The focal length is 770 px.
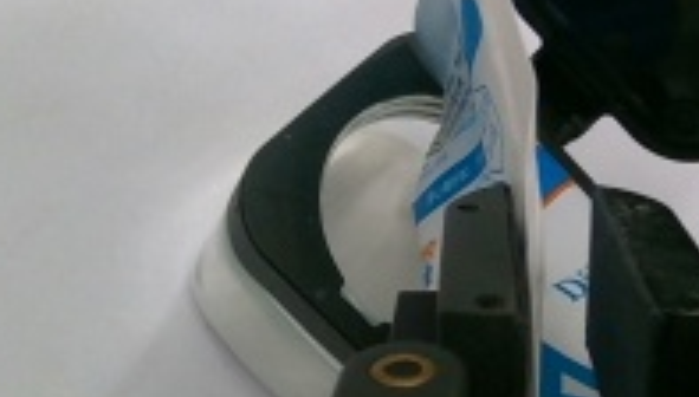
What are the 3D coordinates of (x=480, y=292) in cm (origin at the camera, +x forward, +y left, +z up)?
(8.2, -1.4, -1.0)

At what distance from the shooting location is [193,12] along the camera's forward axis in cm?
26.0

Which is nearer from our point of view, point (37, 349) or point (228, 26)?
point (37, 349)

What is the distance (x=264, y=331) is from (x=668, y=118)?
0.382 ft

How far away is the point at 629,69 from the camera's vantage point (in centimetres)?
17.3

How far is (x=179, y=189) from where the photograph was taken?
0.781 feet

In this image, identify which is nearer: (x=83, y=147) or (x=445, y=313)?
(x=445, y=313)

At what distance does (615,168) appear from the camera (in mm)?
292

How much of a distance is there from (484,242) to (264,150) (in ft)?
0.252

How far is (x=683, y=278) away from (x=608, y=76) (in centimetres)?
10.8

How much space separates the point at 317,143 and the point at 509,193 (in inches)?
2.49

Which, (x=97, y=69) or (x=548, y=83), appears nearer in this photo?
(x=548, y=83)

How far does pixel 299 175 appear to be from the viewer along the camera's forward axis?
0.161 m

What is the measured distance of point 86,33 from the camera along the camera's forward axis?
246 mm

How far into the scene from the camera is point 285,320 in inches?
6.63

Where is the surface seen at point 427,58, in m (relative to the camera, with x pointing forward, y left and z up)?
(0.178, -0.018, 0.032)

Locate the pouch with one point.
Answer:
[477,83]

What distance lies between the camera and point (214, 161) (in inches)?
9.63
